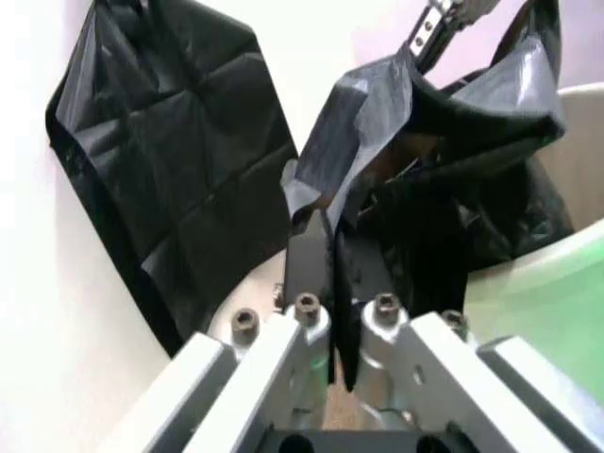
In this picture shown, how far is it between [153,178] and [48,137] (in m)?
0.122

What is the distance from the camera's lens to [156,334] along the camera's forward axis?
1.378 feet

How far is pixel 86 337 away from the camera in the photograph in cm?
37.7

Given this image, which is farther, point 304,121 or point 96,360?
point 304,121

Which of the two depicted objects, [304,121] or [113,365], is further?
[304,121]

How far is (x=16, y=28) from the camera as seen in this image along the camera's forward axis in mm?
354

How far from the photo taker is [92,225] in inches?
15.29

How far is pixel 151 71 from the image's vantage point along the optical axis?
408 millimetres

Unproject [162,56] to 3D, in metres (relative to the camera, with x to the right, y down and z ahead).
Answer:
(-0.190, -0.177, 0.418)

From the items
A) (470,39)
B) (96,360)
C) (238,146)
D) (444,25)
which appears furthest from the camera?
(470,39)

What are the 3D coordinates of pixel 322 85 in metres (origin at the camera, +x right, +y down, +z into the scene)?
(0.048, -0.240, 0.686)

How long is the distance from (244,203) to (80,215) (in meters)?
0.217

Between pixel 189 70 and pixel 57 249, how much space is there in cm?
24.1

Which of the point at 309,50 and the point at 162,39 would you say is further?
the point at 309,50

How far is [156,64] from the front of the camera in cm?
41.4

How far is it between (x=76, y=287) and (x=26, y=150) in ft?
0.430

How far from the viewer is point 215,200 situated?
0.462m

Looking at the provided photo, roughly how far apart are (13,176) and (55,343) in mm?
151

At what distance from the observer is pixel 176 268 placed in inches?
15.78

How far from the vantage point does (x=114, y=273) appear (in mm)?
401

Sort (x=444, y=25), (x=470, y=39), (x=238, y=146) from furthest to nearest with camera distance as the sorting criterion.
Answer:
1. (x=470, y=39)
2. (x=238, y=146)
3. (x=444, y=25)

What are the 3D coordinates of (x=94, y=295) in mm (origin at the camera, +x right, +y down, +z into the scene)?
(-262, 65, 386)

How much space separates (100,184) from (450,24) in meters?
0.362
